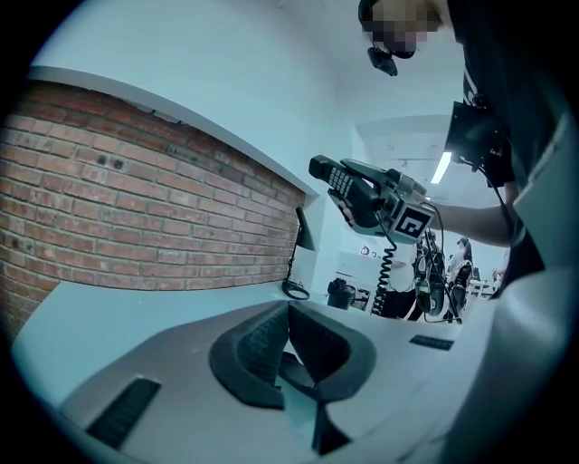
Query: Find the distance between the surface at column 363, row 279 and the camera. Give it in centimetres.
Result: about 132.3 centimeters
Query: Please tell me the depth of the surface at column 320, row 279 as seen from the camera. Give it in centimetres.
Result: about 100.0 centimeters
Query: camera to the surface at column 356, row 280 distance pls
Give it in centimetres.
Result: about 136.4 centimeters
